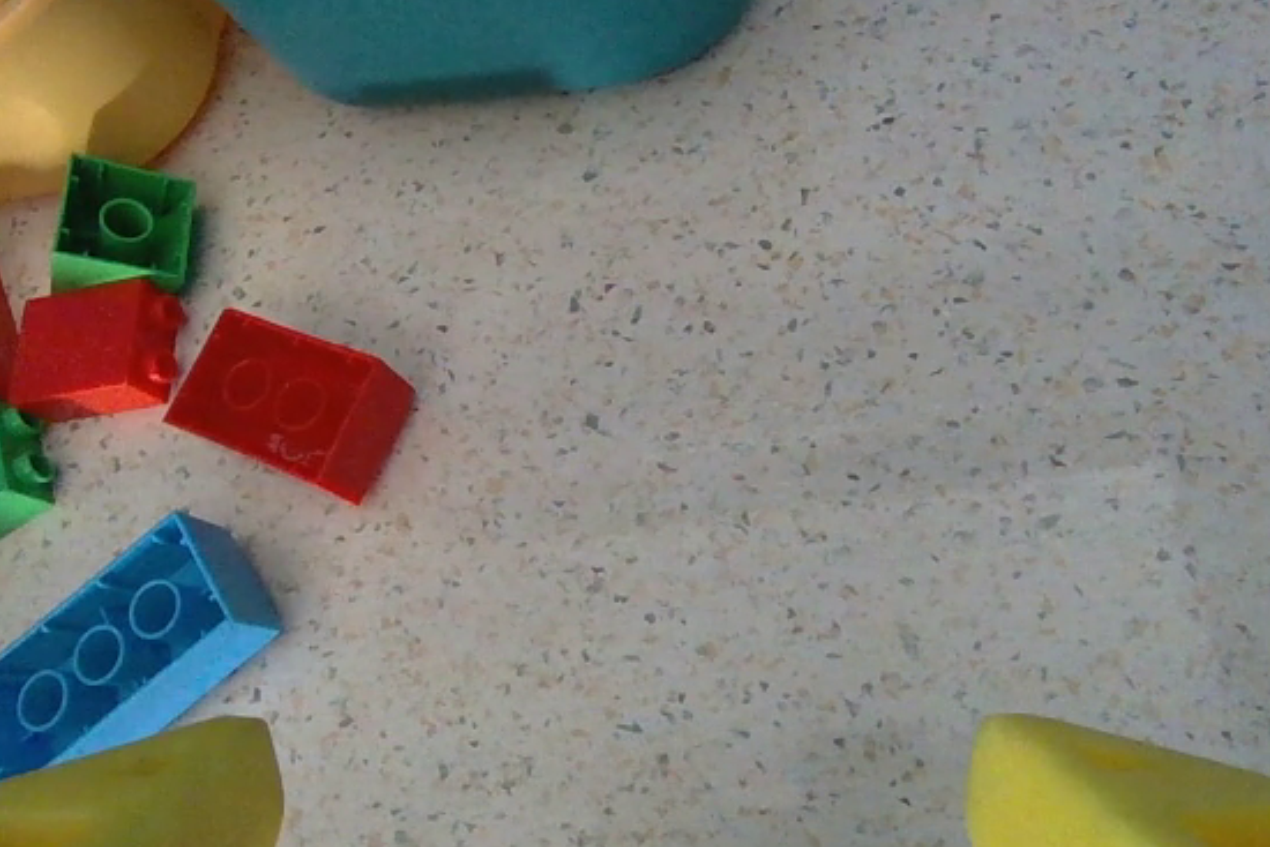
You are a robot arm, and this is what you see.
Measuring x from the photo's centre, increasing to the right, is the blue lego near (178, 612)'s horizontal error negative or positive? negative
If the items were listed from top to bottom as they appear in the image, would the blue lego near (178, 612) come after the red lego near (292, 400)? yes
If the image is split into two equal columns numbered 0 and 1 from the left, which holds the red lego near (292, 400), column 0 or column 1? column 0
